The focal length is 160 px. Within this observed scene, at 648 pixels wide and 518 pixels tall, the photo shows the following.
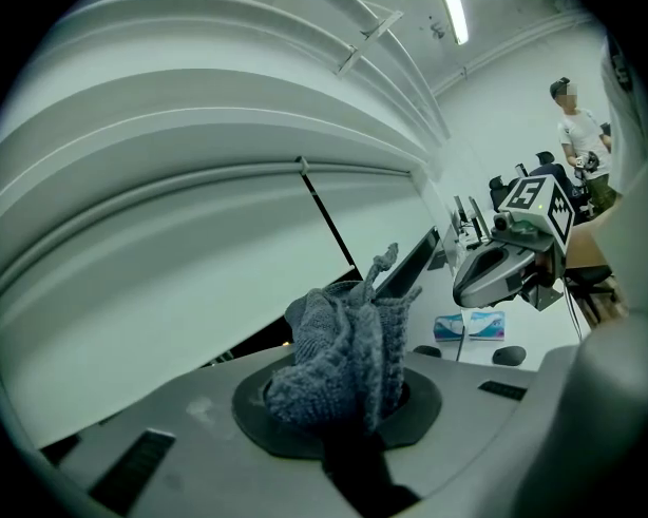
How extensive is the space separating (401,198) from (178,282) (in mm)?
1630

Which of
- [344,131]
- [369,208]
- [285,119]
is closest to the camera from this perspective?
[285,119]

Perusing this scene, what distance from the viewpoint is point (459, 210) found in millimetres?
1690

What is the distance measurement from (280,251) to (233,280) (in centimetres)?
18.9

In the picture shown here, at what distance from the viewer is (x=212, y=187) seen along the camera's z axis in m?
0.479

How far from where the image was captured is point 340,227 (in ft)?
2.549

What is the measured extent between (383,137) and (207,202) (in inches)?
55.56

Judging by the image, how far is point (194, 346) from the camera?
1.103 feet

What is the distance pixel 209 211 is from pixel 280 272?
0.321 m

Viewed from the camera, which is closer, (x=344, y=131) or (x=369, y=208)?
(x=344, y=131)

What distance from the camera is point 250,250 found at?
50.7cm

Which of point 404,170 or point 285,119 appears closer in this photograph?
point 285,119

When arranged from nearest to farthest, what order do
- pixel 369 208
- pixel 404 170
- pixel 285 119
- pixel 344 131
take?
pixel 285 119
pixel 344 131
pixel 369 208
pixel 404 170

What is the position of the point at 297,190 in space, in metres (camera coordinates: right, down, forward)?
(-0.123, -0.314, 0.692)

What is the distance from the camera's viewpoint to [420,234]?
1.363 metres

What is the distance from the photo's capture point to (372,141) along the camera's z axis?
0.883 metres

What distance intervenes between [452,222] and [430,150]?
1.285 metres

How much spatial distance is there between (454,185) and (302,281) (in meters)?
2.772

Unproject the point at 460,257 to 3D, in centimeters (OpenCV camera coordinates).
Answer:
(95.7, -1.1, 91.4)

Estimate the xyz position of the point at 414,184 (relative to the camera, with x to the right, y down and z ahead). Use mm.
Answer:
(1149, -966, 1774)

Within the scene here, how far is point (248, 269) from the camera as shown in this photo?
48.6cm

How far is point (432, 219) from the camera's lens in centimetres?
175.4
